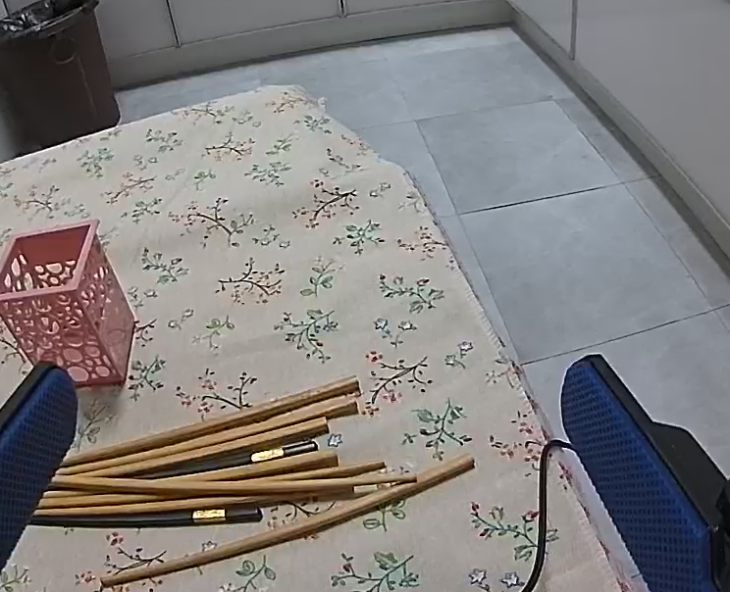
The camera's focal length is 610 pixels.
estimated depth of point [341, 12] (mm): 1318
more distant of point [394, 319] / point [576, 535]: point [394, 319]
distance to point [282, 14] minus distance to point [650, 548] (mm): 1215
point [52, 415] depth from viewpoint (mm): 99
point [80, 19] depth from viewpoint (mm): 1028
